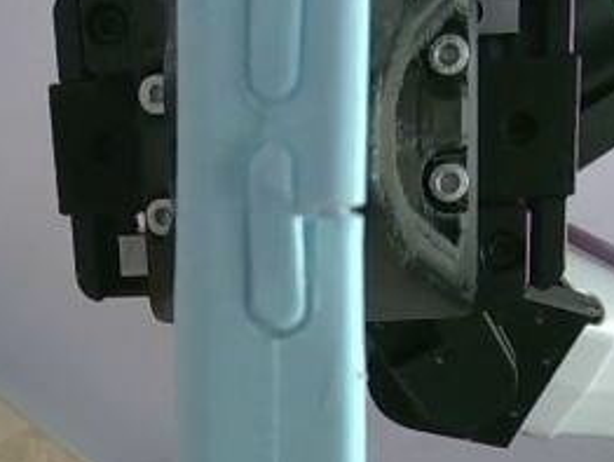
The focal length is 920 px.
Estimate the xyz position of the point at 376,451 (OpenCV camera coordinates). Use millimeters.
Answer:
(60, 189, 775)

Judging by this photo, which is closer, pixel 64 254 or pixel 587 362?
pixel 587 362

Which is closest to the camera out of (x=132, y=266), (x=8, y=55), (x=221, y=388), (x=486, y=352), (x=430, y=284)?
(x=221, y=388)

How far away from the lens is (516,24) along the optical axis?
0.19m

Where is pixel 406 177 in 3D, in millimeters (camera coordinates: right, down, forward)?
(16, -8, 155)

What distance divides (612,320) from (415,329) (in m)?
0.07

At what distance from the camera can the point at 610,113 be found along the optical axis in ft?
0.88

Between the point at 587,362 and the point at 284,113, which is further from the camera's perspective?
the point at 587,362

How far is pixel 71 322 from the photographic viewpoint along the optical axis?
0.74m

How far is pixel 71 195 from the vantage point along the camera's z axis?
191 millimetres

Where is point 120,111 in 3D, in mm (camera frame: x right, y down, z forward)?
(-38, -24, 188)

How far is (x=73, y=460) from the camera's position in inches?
26.80

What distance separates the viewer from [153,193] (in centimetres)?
18.8

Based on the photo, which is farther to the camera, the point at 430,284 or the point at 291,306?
the point at 430,284

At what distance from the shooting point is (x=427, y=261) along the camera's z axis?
146 mm

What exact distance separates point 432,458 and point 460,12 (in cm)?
66.6

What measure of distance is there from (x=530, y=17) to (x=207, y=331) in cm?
15.2

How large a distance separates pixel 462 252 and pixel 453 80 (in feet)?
0.10

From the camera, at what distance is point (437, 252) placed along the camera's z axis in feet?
0.49

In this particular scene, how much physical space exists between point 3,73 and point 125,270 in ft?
1.76

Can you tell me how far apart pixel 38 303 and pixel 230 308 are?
2.327 ft

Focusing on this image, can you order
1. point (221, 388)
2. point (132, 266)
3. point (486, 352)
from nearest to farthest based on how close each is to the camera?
point (221, 388) < point (132, 266) < point (486, 352)

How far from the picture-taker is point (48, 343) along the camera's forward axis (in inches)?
28.99
